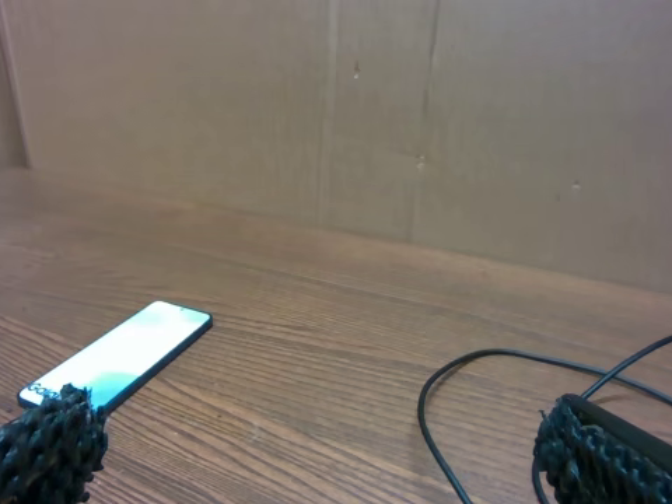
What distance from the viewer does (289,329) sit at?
0.451 m

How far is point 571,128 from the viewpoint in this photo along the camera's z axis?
53.1 centimetres

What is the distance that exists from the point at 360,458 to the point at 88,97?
79.9cm

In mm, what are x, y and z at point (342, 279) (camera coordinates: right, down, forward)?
(7, 33, 552)

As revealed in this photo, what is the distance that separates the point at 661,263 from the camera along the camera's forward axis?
541 mm

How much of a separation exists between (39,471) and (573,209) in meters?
0.599

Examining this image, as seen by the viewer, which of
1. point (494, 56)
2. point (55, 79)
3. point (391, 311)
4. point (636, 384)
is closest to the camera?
point (636, 384)

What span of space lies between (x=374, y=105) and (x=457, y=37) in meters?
0.131

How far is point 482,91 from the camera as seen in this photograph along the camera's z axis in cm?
55.5

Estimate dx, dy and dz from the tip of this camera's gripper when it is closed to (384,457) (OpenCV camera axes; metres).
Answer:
(0.034, 0.108, 0.220)

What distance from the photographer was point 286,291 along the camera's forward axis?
1.701 feet

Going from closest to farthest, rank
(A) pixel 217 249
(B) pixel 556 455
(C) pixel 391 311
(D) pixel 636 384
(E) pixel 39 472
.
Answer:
(E) pixel 39 472
(B) pixel 556 455
(D) pixel 636 384
(C) pixel 391 311
(A) pixel 217 249

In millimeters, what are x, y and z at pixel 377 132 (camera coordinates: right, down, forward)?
(56, -164, 623)

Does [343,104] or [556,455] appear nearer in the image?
[556,455]

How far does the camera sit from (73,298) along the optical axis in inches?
19.15

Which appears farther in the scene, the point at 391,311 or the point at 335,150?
the point at 335,150

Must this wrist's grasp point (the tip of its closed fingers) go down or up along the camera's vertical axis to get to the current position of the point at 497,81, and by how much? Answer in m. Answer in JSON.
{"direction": "up", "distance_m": 0.239}

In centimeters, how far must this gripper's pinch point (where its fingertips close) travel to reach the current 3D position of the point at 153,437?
27.8

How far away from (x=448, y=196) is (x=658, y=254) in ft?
0.838

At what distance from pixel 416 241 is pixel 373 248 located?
2.64 inches

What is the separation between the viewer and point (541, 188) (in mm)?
565

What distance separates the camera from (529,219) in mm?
582

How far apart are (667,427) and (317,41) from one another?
573mm

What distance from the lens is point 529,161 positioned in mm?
560

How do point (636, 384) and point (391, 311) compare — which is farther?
point (391, 311)

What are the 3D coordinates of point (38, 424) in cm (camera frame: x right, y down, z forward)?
(-5.0, 2.9, 7.5)

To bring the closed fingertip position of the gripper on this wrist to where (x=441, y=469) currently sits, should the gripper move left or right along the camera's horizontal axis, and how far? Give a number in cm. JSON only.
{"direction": "right", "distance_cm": 7.2}
